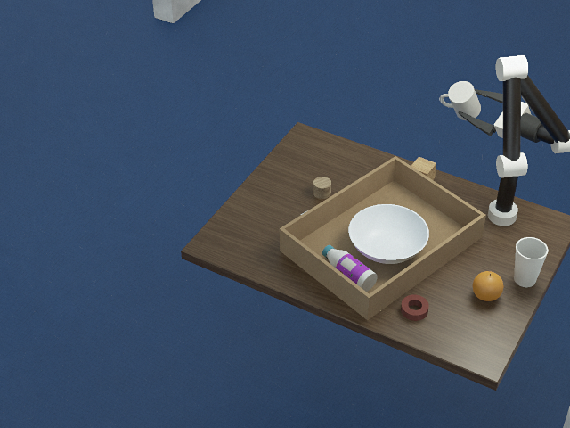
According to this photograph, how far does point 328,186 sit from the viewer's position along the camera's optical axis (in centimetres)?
255.0

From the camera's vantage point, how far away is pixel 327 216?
248.6 centimetres

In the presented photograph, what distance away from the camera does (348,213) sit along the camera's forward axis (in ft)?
8.289

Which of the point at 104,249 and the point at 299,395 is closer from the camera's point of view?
the point at 299,395

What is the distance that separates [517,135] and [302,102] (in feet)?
5.859

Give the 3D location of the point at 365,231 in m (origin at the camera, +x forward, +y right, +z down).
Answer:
(2.455, 0.198, 0.043)

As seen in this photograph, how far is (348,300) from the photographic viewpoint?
2.295m

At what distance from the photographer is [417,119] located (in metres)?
3.963

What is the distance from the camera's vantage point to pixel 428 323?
226.4 cm

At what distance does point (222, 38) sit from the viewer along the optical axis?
439.7 centimetres

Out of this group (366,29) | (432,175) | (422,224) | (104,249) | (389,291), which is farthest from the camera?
(366,29)

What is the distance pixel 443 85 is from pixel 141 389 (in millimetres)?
1885

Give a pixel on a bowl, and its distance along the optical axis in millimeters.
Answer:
(388,233), 2466 millimeters

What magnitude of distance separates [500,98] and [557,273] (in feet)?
3.054

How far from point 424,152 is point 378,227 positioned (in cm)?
140.1

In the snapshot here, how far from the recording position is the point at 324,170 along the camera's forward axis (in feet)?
8.703

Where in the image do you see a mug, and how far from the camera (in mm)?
[462,99], 2642 mm

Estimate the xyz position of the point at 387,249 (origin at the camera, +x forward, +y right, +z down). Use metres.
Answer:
(2.427, 0.249, 0.085)

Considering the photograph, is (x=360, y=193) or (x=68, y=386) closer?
(x=360, y=193)
